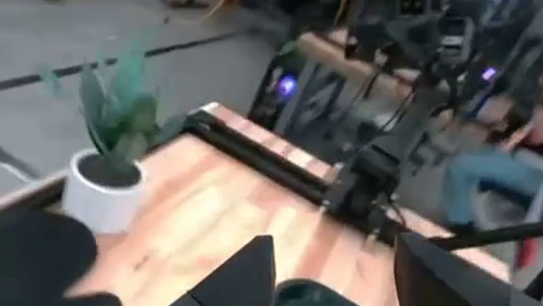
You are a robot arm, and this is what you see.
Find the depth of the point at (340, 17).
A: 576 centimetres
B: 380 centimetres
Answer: B
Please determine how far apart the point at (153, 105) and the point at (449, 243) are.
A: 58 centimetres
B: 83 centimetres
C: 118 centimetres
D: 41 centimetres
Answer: A
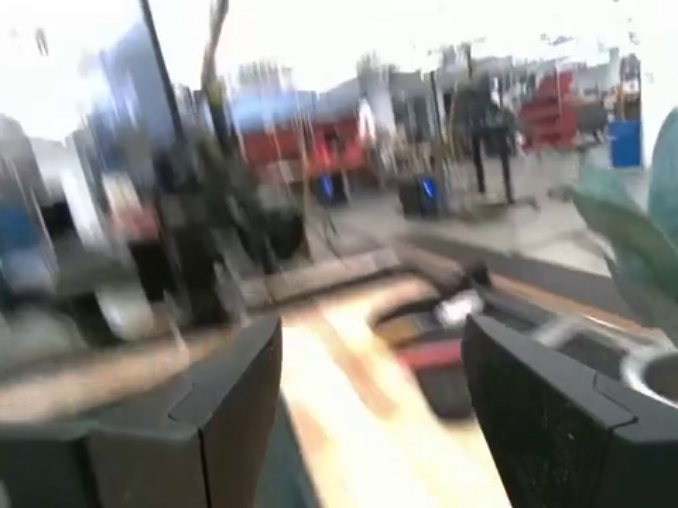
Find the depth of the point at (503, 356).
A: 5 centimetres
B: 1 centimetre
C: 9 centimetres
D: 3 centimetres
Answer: C
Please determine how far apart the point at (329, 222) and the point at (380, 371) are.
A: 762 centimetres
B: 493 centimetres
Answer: B
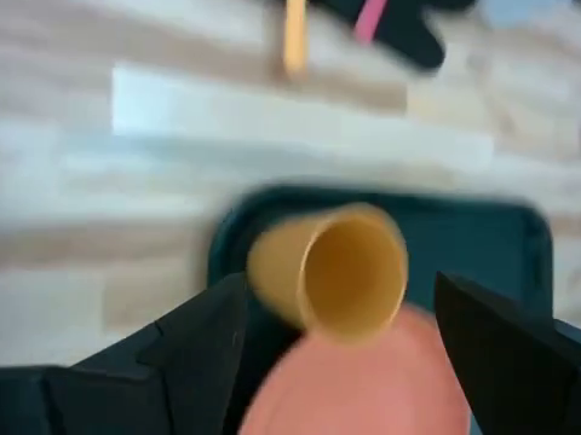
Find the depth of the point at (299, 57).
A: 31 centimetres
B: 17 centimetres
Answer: A
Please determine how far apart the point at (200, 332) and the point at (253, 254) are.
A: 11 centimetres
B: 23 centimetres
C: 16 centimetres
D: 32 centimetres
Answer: B
